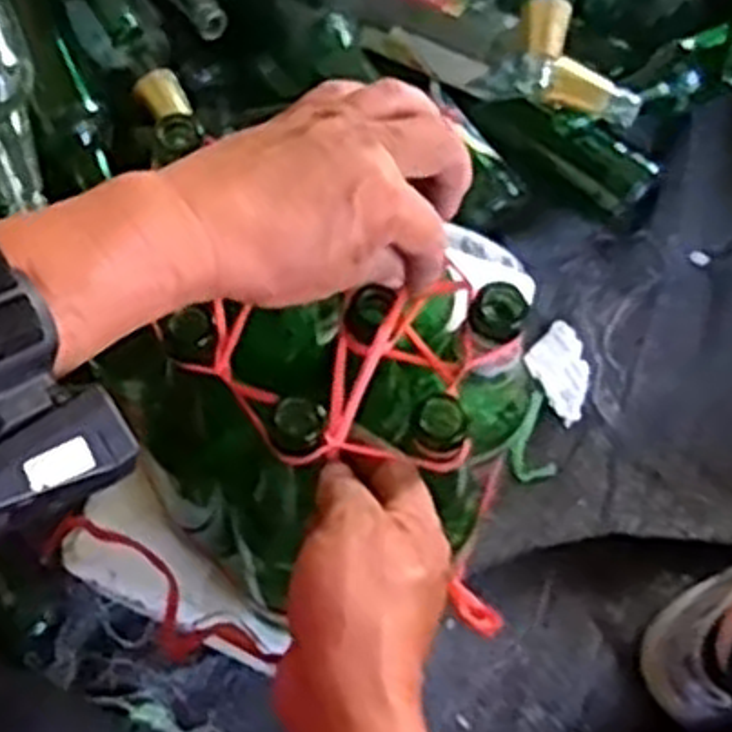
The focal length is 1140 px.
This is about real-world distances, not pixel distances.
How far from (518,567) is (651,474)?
12.9 cm

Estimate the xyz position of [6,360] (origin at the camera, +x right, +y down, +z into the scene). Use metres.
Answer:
(-0.125, -0.002, 0.387)

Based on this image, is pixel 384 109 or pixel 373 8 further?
pixel 373 8

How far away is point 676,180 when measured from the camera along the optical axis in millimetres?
1003

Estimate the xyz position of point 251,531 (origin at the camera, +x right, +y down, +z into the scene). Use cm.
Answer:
(-6.2, 8.7, 61.2)

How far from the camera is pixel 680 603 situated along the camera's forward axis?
34.35 inches

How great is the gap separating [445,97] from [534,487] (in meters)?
0.331

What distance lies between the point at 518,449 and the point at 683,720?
8.52 inches

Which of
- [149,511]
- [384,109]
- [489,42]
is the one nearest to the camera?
[384,109]

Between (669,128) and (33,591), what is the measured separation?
0.646 m

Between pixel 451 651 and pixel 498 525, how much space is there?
9.9 centimetres

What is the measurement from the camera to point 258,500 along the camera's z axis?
0.592 meters

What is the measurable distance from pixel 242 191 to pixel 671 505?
1.824 ft

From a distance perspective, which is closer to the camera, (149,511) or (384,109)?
(384,109)

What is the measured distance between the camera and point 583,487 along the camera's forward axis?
90.7cm

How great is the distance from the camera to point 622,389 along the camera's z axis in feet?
3.083

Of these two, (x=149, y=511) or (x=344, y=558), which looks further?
(x=149, y=511)

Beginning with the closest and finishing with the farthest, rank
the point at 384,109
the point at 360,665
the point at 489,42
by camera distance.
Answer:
the point at 360,665 → the point at 384,109 → the point at 489,42

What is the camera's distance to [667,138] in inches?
39.64

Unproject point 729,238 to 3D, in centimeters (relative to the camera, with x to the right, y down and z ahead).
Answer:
(29.7, -10.7, 97.7)

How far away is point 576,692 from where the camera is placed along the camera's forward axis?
870 mm

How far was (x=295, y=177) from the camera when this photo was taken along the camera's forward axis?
1.523 ft

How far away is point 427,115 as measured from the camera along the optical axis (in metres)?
0.514
